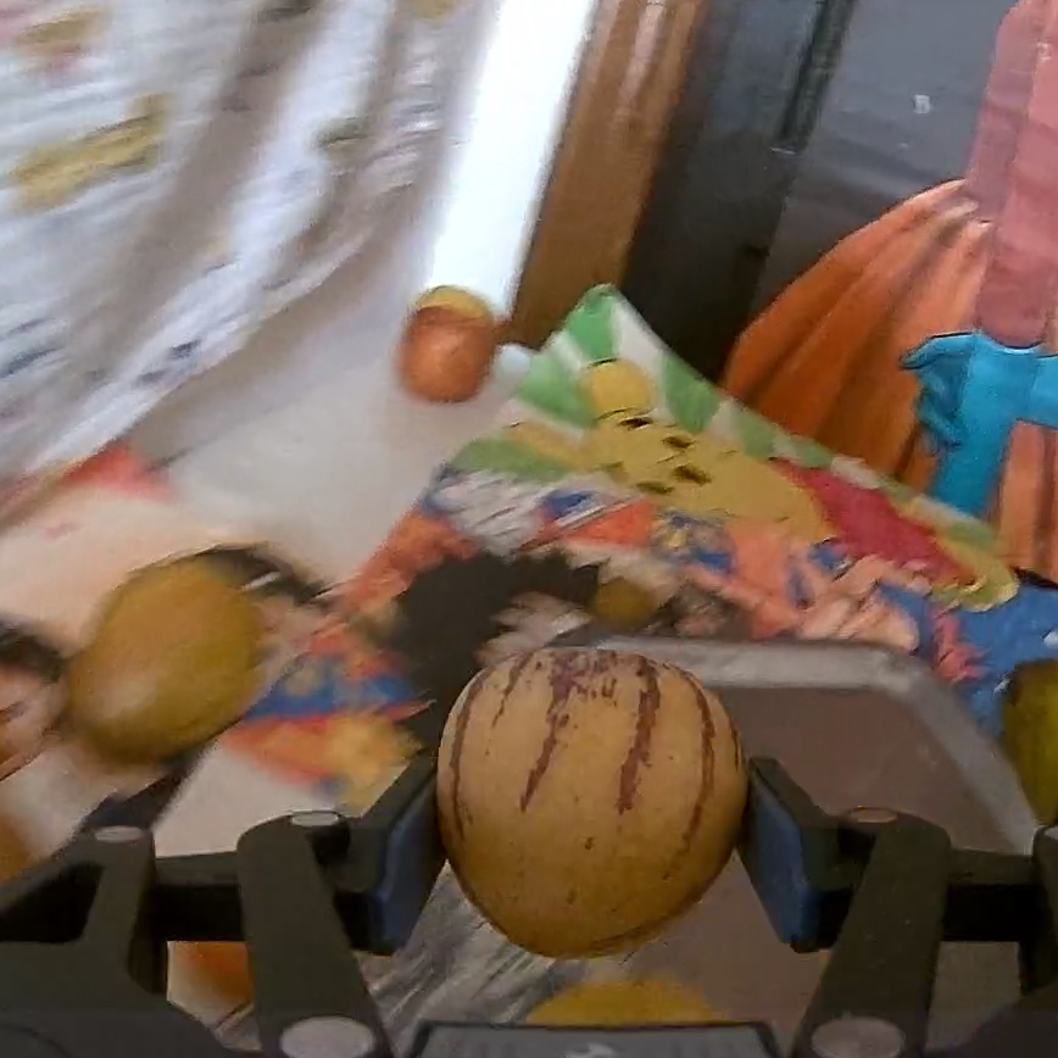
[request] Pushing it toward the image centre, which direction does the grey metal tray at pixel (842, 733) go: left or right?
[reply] left
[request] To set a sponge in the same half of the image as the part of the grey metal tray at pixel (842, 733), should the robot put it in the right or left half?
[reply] right
